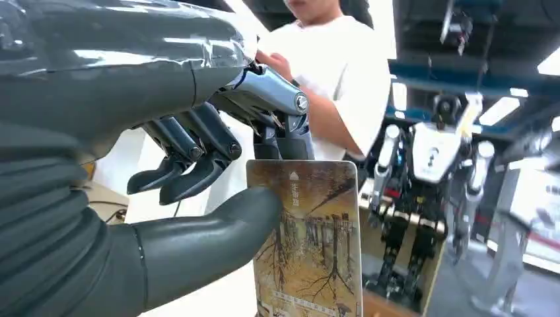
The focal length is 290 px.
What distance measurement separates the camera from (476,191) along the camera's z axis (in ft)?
4.91

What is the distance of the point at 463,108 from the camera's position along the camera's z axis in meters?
1.60

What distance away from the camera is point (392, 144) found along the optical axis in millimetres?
1725

